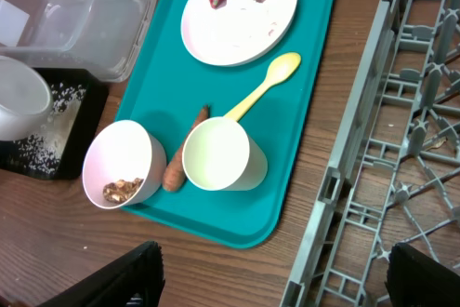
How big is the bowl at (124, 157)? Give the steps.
Real size ≈ 12.3 cm
Opposite edges: (90, 200), (153, 136)
Size in the image = √((153 − 90)² + (200 − 136)²) = 90 px
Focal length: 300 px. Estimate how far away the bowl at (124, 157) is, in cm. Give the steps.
Distance from the camera = focal length × real size ÷ size in the image = 300 × 12.3 ÷ 90 = 41.0 cm
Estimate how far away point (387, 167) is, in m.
0.316
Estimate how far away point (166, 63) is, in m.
0.481
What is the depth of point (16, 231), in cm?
50.4
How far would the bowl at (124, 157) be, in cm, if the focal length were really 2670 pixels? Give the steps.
Distance from the camera = focal length × real size ÷ size in the image = 2670 × 12.3 ÷ 90 = 364.9 cm
